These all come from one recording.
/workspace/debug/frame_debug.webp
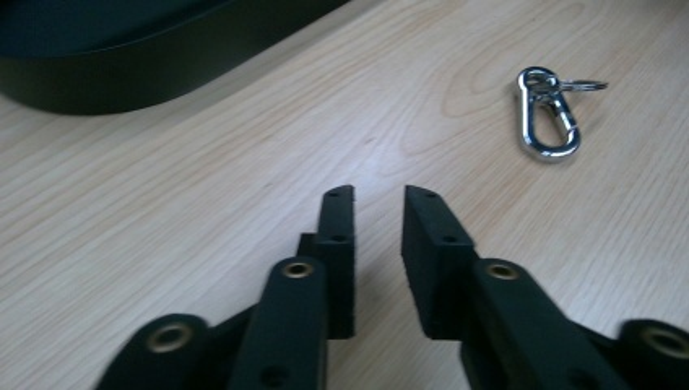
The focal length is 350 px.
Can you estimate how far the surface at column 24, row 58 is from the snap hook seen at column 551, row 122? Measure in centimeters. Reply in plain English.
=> About 21 cm.
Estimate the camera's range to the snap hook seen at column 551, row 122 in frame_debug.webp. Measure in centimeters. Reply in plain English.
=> 16 cm or so.
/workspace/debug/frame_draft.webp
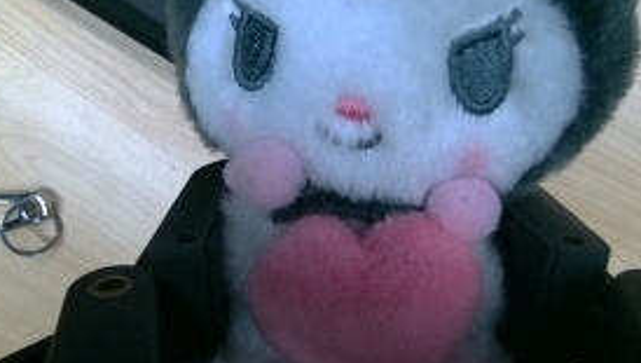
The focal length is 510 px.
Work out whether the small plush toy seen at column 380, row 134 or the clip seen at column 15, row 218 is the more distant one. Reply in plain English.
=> The clip, by depth.
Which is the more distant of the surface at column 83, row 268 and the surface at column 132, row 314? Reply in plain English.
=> The more distant is the surface at column 83, row 268.
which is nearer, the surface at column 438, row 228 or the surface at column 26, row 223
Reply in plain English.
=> It's the surface at column 438, row 228.
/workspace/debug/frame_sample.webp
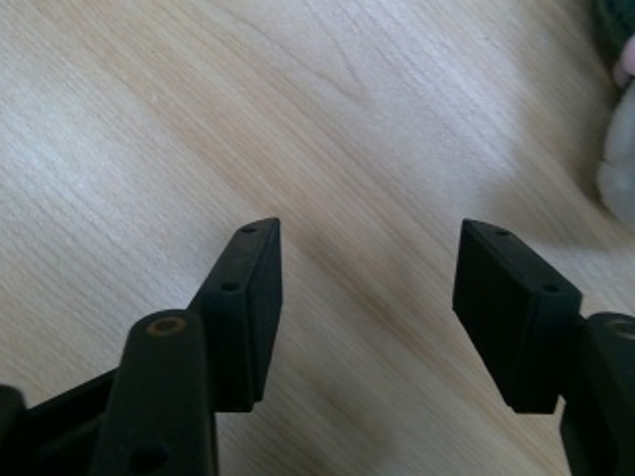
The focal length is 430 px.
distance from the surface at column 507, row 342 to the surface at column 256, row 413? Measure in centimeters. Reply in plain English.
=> I get 7 cm.
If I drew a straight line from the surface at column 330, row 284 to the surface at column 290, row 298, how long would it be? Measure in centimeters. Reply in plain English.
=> Looks like 1 cm.
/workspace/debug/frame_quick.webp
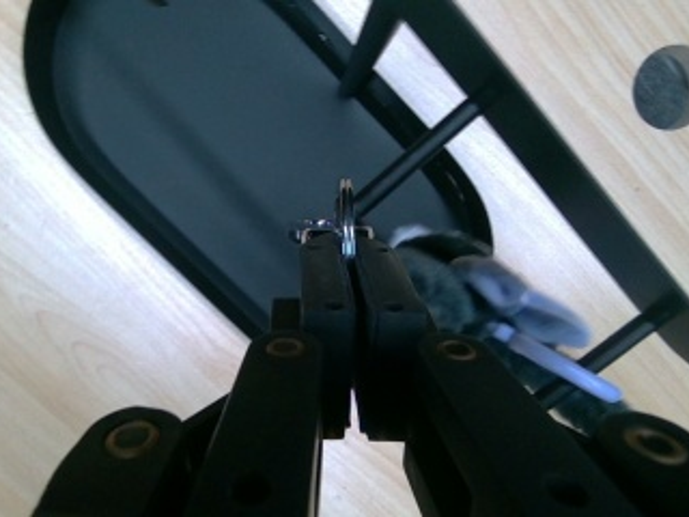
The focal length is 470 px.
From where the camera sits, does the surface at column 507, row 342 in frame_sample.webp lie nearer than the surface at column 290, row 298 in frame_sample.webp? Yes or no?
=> yes
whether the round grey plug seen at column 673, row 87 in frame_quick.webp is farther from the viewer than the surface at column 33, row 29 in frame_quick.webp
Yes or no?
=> yes
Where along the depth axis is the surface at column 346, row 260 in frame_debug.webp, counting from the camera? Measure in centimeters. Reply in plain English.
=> Its depth is about 7 cm.
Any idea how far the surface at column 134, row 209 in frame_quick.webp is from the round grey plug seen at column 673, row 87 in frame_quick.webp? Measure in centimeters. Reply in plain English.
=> Best guess: 34 cm.
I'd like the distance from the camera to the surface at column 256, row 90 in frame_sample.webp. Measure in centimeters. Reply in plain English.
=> Depth: 12 cm.
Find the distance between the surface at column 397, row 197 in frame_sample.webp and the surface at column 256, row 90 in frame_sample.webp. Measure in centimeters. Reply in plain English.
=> Somewhere around 5 cm.
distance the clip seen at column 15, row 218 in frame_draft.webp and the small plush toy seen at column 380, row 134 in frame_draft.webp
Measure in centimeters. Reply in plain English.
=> 27 cm
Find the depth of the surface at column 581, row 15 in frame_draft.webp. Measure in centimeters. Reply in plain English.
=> That's 7 cm.
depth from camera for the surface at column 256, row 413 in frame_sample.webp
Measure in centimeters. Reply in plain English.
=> About 12 cm.
